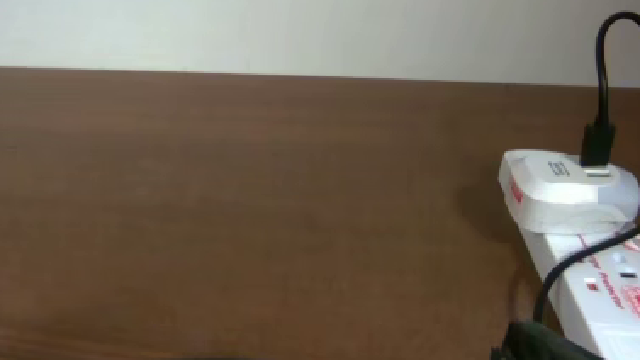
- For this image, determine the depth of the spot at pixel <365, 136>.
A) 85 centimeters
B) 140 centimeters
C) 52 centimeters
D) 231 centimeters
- C)
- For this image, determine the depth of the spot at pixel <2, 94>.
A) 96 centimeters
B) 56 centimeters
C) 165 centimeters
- B)
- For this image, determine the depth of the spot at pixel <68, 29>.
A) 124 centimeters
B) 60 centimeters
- B)
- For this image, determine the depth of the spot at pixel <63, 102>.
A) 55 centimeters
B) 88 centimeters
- A)
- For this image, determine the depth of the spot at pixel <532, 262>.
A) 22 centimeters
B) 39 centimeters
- B)
